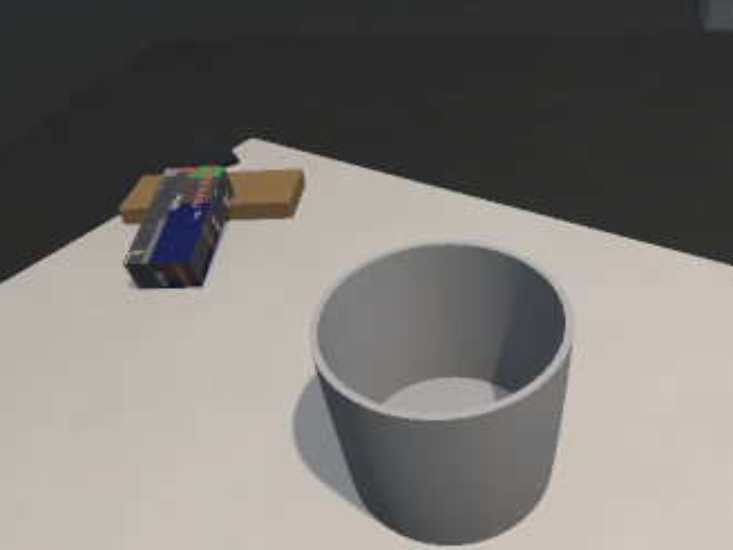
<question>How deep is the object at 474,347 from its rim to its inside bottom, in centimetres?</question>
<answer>8 centimeters</answer>
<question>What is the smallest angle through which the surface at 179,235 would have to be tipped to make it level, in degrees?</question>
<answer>10°</answer>
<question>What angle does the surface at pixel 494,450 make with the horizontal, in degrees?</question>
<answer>89°</answer>
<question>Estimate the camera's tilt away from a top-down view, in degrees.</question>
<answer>53°</answer>
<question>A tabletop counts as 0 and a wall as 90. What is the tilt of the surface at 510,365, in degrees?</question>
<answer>87°</answer>
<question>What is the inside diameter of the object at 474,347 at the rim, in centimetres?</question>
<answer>9 centimeters</answer>
